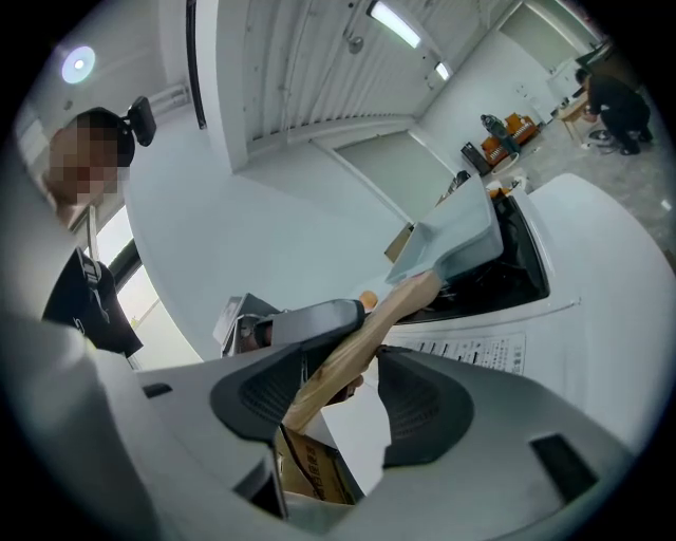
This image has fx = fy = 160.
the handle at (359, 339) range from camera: 10.0cm.
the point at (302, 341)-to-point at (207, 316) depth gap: 81.1cm.
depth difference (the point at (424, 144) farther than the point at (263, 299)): 245.1cm.
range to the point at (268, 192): 136.9cm.
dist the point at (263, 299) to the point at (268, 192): 99.6cm.
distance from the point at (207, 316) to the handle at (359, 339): 129.3cm.
